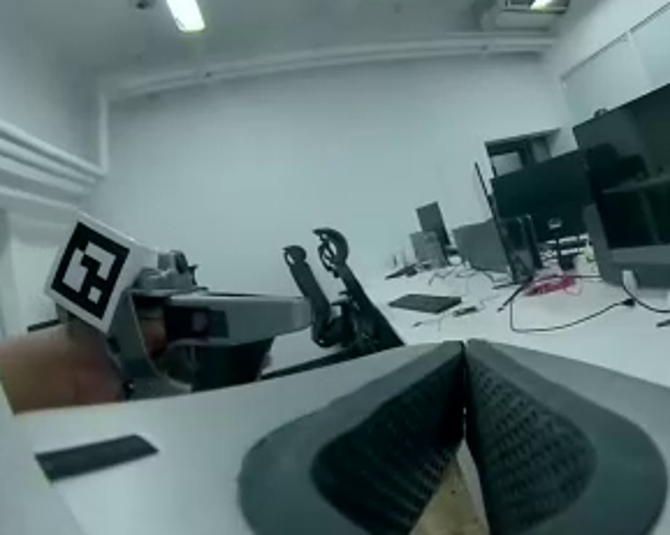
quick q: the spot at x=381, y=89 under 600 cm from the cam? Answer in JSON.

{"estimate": true}

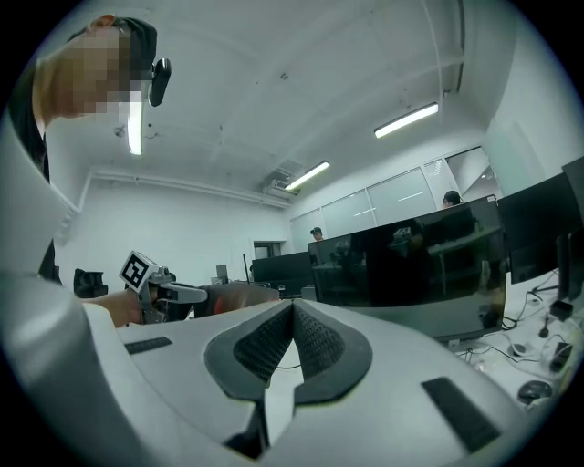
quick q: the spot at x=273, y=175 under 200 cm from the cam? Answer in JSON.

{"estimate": false}

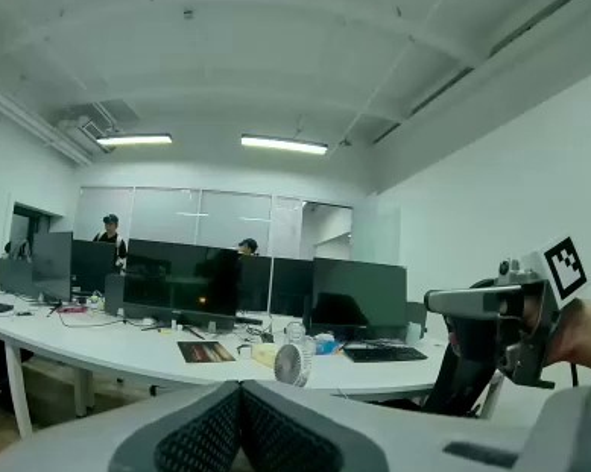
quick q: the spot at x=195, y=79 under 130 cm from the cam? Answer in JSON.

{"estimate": false}

